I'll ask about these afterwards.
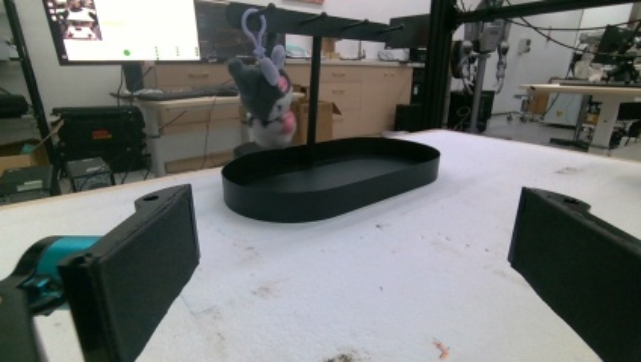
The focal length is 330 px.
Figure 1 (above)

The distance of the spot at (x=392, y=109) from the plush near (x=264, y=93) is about 332 centimeters.
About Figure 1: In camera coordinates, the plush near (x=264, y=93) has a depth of 37 centimeters.
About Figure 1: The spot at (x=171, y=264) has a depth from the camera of 8 centimeters.
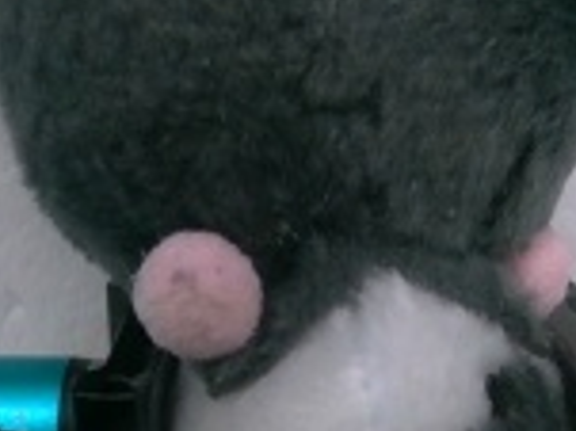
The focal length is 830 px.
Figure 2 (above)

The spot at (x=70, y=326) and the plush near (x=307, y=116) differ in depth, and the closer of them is the plush near (x=307, y=116).
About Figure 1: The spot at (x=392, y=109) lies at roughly 352 centimeters from the camera.
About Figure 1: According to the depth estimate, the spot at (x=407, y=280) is 22 centimeters from the camera.
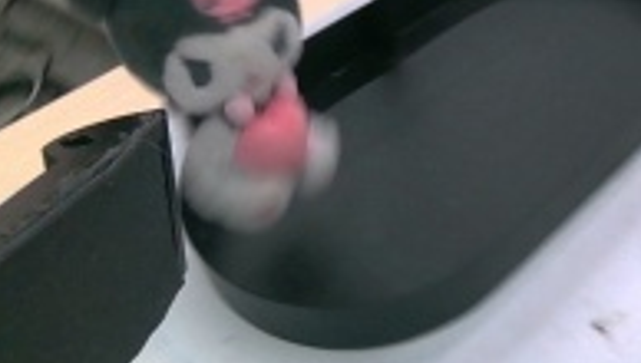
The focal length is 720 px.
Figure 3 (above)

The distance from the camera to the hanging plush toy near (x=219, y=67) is 24 centimeters.
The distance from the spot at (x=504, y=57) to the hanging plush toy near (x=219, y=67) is 18 centimeters.
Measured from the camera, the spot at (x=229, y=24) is 24 centimeters away.
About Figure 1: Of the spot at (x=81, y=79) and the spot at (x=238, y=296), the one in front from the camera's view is the spot at (x=238, y=296).
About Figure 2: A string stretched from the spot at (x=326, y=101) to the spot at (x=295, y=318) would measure 2 centimeters.
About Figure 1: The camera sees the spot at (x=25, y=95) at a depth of 230 centimeters.
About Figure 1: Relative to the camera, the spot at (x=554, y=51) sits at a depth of 383 centimeters.
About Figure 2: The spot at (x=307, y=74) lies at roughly 6 centimeters from the camera.
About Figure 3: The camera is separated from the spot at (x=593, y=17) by 37 centimeters.
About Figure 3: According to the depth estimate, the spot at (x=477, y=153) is 33 centimeters from the camera.
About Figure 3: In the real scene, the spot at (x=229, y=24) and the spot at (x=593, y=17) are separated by 23 centimeters, point to point.
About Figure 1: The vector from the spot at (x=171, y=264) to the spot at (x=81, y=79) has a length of 322 centimeters.
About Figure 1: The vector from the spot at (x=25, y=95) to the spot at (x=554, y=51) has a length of 515 centimeters.
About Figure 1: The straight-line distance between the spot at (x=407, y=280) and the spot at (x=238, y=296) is 11 centimeters.
